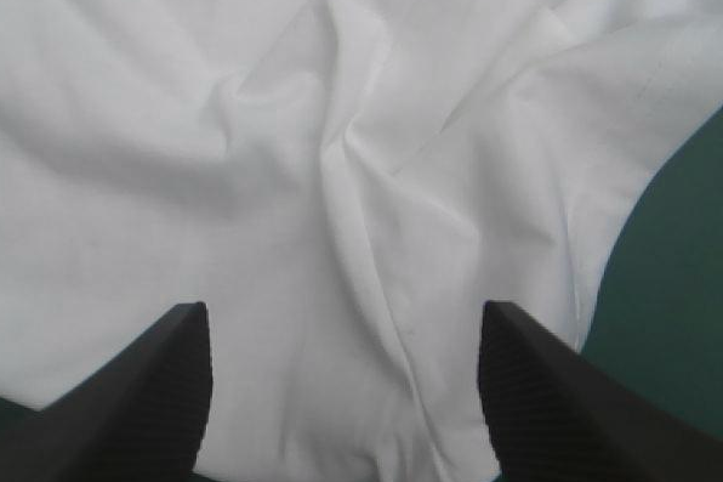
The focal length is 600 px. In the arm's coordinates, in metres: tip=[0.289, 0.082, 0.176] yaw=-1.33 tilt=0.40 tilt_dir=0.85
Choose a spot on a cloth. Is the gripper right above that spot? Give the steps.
Cloth: at (343, 136)
Going straight down, the gripper lands at: (392, 275)
Gap right in the picture ≈ -0.020 m
Gap up in the picture ≈ 0.047 m
Picture right, in the arm's axes = (cos(yaw), sin(yaw)) = (cos(-1.33), sin(-1.33)) = (0.238, -0.971)
Picture up, in the arm's axes = (-sin(yaw), cos(yaw)) = (0.971, 0.238)
Move = gap right × picture right + gap up × picture up = -0.020 × (0.238, -0.971) + 0.047 × (0.971, 0.238) = (0.041, 0.031) m
New position = tip + move = (0.289, 0.082) + (0.041, 0.031) = (0.330, 0.113) m
Distance to move = √(0.041² + 0.031²) = 0.051 m
Lined up (within 0.02 m)? 0.051 ≥ 0.02, so no
